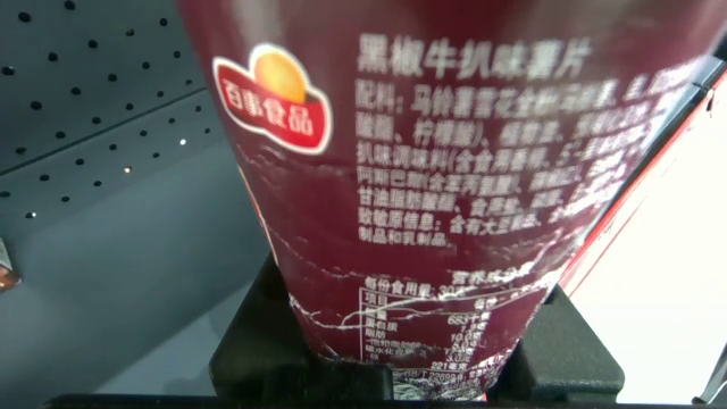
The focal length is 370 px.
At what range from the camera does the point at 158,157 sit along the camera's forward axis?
0.969ft

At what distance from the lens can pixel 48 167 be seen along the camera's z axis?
25.0cm

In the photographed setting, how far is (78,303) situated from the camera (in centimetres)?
23.2

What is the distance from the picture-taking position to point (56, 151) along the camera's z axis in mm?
250

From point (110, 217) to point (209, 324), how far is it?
0.121m

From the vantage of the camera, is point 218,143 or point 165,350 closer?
point 165,350

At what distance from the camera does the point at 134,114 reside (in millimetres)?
270

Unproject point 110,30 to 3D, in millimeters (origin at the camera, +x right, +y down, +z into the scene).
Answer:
(-164, -116, 237)

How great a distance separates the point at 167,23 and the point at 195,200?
0.129 meters

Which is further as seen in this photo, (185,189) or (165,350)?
(185,189)

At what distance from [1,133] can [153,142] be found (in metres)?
0.086

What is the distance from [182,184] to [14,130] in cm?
10.5

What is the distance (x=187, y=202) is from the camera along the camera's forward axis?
0.953 feet

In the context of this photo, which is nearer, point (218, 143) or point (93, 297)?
point (93, 297)

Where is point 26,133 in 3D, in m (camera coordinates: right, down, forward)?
(-0.216, -0.049, 0.235)

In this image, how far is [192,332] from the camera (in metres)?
0.227

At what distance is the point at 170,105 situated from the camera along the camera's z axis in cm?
28.4

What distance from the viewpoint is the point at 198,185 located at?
0.993ft

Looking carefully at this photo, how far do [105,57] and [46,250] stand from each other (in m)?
0.138

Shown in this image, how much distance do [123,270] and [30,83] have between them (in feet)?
0.420

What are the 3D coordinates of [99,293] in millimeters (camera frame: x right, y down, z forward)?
(-171, 55, 237)
